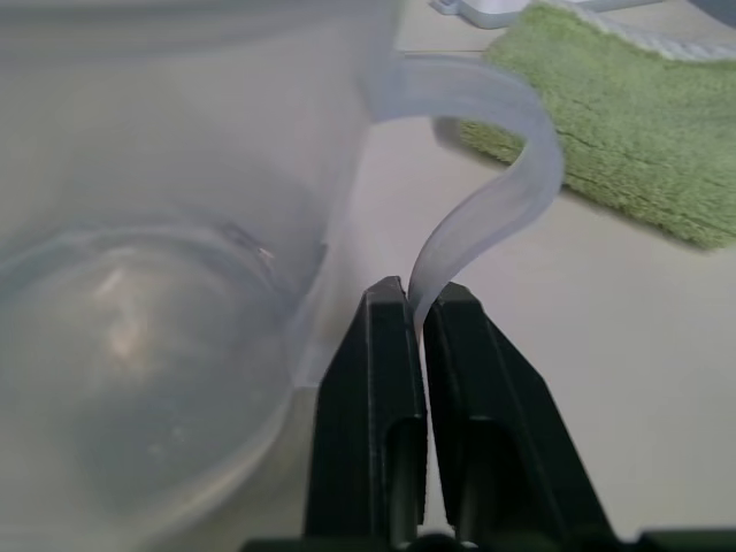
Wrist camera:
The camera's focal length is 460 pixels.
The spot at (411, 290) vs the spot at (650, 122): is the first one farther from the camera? No.
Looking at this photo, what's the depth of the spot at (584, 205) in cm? 18.8 cm.
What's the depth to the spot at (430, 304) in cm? 8.2 cm.
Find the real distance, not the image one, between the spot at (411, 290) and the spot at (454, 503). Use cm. 3.7 cm.
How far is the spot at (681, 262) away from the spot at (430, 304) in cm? 14.3 cm.
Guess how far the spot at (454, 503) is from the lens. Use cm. 6.9 cm.
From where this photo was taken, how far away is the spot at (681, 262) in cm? 17.2 cm.
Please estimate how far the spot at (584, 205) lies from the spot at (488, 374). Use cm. 14.9 cm.
